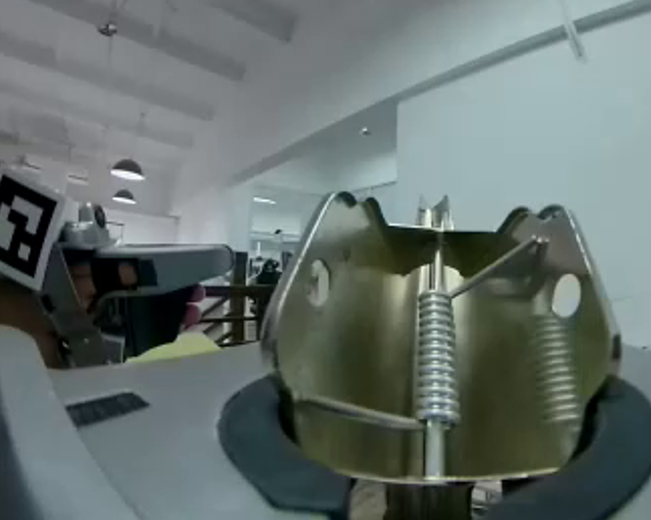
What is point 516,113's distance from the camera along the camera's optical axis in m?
0.997

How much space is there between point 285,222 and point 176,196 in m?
2.150

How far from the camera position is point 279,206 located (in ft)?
16.051

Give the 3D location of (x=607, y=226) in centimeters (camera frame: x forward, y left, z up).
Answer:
(75.6, -94.7, 5.2)

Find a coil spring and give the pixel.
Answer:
[434,351]

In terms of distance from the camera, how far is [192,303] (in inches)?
11.12

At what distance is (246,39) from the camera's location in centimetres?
315.6

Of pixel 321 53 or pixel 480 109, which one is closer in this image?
pixel 480 109

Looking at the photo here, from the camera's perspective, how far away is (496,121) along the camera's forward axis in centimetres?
107.8

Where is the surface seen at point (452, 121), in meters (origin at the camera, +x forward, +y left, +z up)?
(1.265, -0.583, 0.652)

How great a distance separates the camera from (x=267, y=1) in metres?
2.537

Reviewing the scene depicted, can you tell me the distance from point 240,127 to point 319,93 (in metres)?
1.544

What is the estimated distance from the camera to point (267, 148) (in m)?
2.748

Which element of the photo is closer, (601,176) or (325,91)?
(601,176)

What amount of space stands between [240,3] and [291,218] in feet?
10.435

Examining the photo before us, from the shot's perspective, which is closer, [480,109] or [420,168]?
[480,109]

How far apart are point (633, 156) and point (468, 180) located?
70.6cm

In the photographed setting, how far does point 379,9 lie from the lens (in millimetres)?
1644
